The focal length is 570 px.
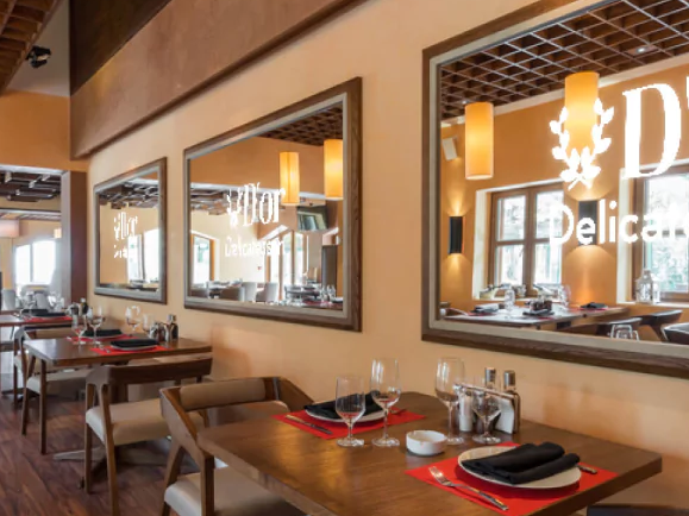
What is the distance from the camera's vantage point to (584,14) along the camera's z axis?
1863 millimetres

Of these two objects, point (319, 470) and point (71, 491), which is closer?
point (319, 470)

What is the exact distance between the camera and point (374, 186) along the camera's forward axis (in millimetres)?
2633

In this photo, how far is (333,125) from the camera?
9.33 feet

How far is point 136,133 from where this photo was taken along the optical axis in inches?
206

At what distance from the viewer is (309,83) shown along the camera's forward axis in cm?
302

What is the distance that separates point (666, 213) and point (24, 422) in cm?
469

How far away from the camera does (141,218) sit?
5.13 meters

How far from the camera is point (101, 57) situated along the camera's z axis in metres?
5.88

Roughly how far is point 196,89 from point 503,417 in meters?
3.16

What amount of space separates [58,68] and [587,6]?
691cm

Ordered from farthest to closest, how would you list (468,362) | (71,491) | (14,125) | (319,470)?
(14,125)
(71,491)
(468,362)
(319,470)

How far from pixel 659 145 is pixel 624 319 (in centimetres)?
53

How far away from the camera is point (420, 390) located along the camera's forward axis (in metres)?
2.41

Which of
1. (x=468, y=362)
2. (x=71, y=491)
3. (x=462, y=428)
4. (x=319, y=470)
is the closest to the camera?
(x=319, y=470)

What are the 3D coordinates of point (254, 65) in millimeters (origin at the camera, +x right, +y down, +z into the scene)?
(-563, -1169, 3496)

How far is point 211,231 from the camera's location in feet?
13.3

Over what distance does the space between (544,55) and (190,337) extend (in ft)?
10.5

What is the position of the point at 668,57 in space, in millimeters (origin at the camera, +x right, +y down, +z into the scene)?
(934, -579, 1709)

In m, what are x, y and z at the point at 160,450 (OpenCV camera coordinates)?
(-1.36, 1.41, 4.09)

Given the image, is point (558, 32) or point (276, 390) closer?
point (558, 32)

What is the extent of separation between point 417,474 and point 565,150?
1.18 m

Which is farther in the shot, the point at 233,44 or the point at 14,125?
the point at 14,125
